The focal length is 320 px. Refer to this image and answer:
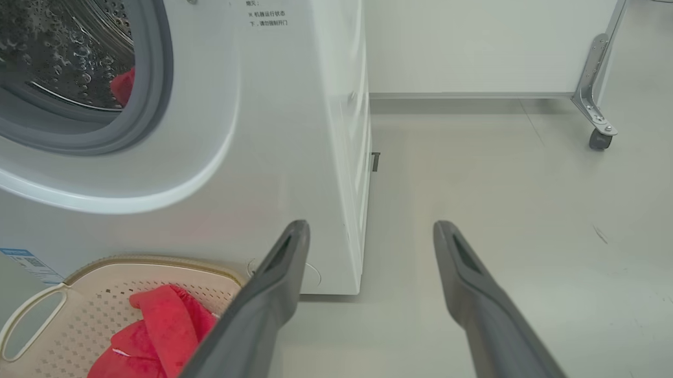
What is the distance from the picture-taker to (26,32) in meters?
0.541

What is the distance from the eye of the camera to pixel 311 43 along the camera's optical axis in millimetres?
269

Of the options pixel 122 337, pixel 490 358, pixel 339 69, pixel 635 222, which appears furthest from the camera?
pixel 635 222

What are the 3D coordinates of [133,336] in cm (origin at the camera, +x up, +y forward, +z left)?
(-21.2, 44.5, 29.3)

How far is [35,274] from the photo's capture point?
0.562 meters

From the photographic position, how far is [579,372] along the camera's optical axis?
0.383 meters

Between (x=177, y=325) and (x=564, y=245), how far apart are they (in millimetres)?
664

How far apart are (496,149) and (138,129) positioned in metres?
0.782

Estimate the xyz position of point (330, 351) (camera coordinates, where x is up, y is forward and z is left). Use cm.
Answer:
(-25.1, 46.4, 1.0)

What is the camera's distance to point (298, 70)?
0.927 feet

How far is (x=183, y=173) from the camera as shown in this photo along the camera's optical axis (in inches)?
15.27

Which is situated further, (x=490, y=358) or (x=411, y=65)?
(x=411, y=65)

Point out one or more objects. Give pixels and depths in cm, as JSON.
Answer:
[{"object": "white panel", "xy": [495, 26], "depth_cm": 78.4}, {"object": "caster", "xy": [598, 140], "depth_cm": 74.4}]

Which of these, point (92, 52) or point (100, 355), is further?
point (92, 52)

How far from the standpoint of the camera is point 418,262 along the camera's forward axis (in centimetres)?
57.2

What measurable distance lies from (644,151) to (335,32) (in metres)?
0.869

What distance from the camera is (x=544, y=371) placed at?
2.15 inches

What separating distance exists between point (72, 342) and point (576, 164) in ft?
3.395
